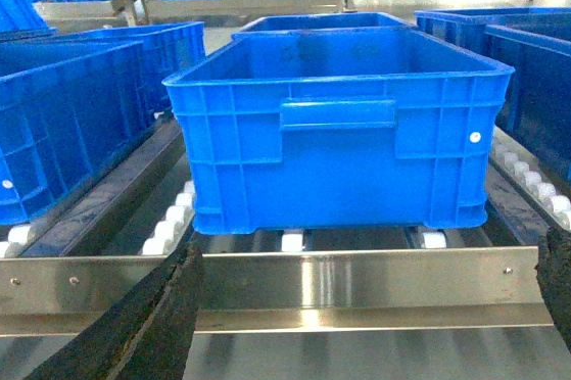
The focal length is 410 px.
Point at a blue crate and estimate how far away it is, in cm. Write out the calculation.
Position in the image: (352, 126)
Edges: (184, 134), (493, 125)
Size in pixels = √((493 − 184)² + (134 − 125)²) = 309 px
True size ≈ 28.6 cm
Distance = focal length × true size / size in pixels = 410 × 28.6 / 309 = 37.9 cm
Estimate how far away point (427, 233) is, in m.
0.43
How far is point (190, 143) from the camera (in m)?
0.38
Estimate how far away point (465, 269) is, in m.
0.37
